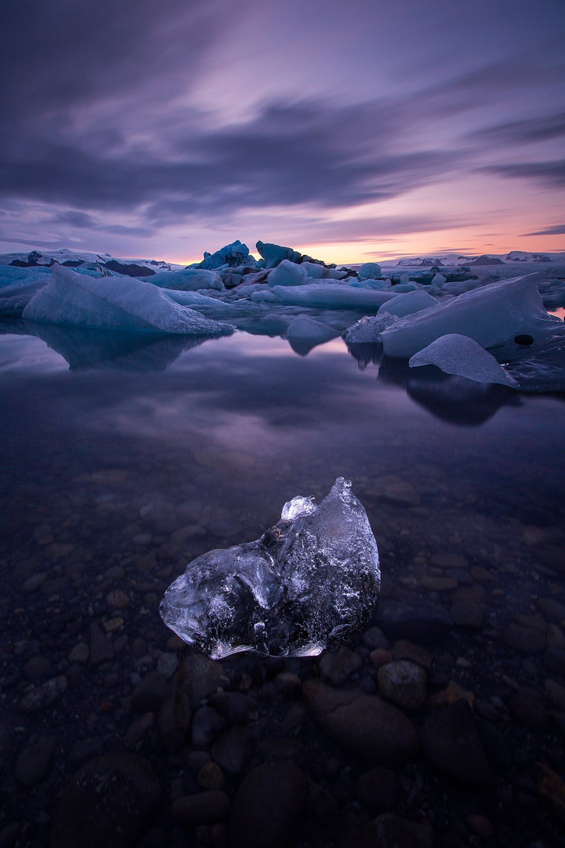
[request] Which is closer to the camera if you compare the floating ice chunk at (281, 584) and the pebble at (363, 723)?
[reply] The pebble.
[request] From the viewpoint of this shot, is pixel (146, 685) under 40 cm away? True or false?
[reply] False.
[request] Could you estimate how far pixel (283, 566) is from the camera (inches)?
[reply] 34.3 in.
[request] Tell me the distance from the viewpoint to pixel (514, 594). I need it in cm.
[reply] 88.7 cm.
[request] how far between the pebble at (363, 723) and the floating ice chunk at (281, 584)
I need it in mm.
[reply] 251 mm.
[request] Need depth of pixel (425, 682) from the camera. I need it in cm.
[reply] 72.8 cm.
